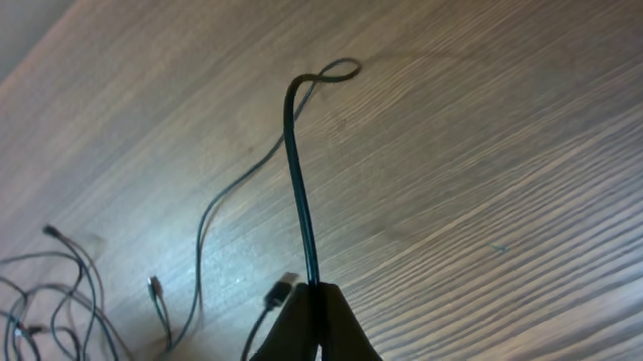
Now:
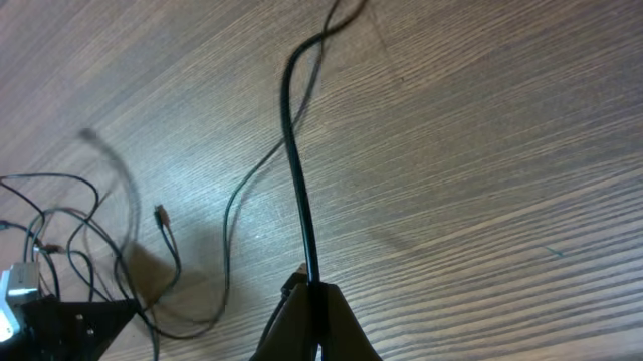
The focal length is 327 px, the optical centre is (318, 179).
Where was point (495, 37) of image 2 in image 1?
[412, 77]
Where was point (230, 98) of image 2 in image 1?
[199, 158]
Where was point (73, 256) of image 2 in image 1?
[58, 333]
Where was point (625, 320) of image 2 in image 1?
[568, 299]
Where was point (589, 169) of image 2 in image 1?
[509, 173]
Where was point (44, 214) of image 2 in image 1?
[27, 295]
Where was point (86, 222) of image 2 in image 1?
[70, 295]
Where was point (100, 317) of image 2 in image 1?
out of view
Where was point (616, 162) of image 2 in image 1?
[527, 164]
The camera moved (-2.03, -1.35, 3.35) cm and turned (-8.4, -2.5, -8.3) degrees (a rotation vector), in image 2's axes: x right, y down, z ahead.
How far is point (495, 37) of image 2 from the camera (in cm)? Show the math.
Match in image 1: (412, 77)
Lens distortion: small
Without the rotation = (412, 77) rotated by (8.4, 2.5, 8.3) degrees = (452, 37)
Disparity in x = 452 - 495 = -43 px
Pixels from centre = 452 - 318 = 134 px
Depth = (focal length * move right - pixels from centre * move ahead) / disparity = (327 * (-2.03) - 134 * 3.35) / (-43) = (-663.81 - 448.9) / (-43) = -1112.71 / (-43) = 25.9 cm
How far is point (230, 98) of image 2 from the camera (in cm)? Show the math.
Match in image 1: (199, 158)
Lens distortion: small
Without the rotation = (199, 158) rotated by (8.4, 2.5, 8.3) degrees = (220, 94)
Disparity in x = 220 - 230 = -10 px
Pixels from centre = 220 - 318 = -98 px
Depth = (focal length * move right - pixels from centre * move ahead) / disparity = (327 * (-2.03) - (-98) * 3.35) / (-10) = (-663.81 - (-328.3)) / (-10) = -335.51 / (-10) = 33.6 cm
